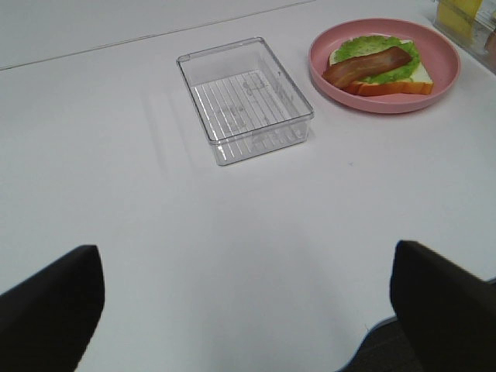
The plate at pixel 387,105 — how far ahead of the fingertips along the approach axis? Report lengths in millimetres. 391
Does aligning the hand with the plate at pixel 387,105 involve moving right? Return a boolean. true
